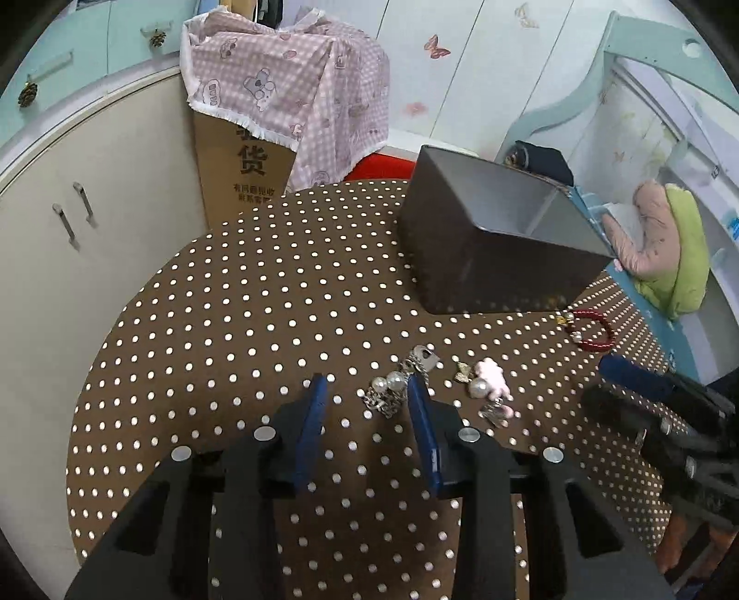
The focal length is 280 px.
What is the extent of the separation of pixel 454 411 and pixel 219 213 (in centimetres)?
110.5

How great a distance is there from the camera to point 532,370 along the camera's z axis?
0.543 feet

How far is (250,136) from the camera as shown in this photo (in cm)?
68.2

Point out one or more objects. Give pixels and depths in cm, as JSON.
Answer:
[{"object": "pink-and-pearl charm", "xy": [490, 383], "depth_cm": 14.5}, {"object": "gold clasp", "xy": [561, 319], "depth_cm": 20.0}, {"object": "dark rectangular metal tin", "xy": [490, 249], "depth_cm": 13.2}]

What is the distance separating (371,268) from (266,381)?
9.8 cm

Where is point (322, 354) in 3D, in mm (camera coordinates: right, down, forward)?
(-25, 23, 146)

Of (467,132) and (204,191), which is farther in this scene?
(467,132)

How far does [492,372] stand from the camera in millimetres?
150

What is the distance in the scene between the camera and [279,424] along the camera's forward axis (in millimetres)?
80

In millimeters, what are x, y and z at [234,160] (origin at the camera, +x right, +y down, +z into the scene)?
(-434, -475, 749)

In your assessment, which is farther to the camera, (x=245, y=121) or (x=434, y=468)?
(x=245, y=121)

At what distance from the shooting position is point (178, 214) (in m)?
0.765

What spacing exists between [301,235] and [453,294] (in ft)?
0.363

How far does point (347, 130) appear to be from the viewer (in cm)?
76.7

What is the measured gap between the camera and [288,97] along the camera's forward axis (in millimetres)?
534

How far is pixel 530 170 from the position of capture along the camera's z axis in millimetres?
1074

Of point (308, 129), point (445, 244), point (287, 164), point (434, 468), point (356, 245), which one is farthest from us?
point (287, 164)

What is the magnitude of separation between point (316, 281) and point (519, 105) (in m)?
1.563
